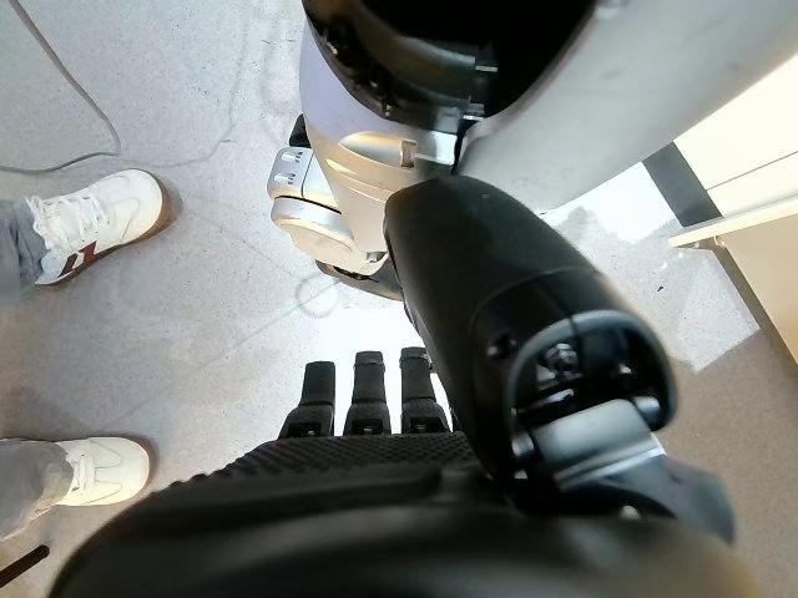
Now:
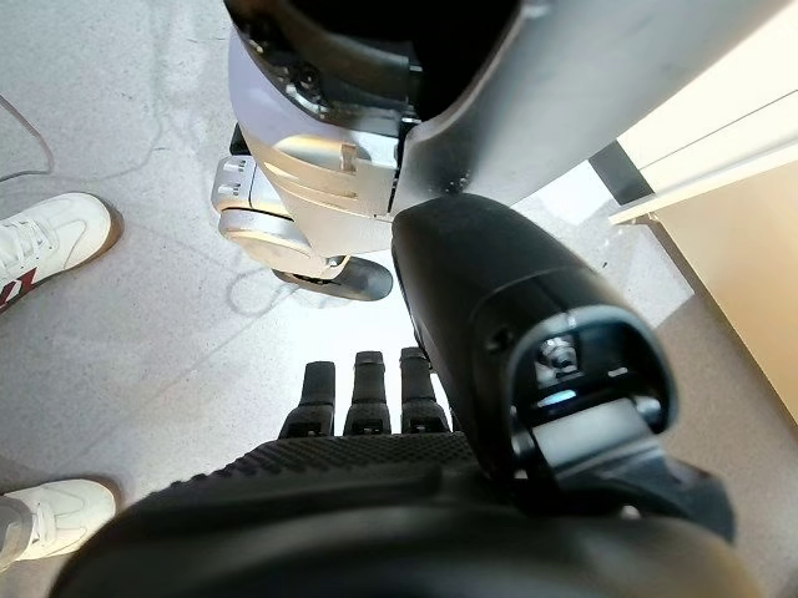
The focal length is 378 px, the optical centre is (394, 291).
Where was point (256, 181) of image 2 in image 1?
[309, 172]
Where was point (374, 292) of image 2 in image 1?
hidden
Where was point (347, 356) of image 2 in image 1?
hidden
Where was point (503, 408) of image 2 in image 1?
on the gripper
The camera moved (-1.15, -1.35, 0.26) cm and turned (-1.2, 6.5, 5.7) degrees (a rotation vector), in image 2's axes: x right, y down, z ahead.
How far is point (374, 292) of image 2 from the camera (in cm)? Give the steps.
Same point in image 1: hidden, so can't triangulate
Depth ≈ 72.4 cm
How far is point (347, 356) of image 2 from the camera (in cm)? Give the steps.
Same point in image 1: hidden, so can't triangulate
Depth ≈ 74.2 cm
